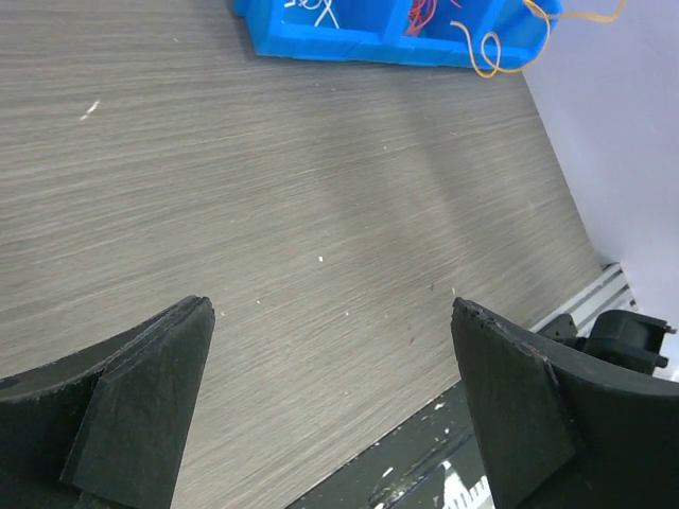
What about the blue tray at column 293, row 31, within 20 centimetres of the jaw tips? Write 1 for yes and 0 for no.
0
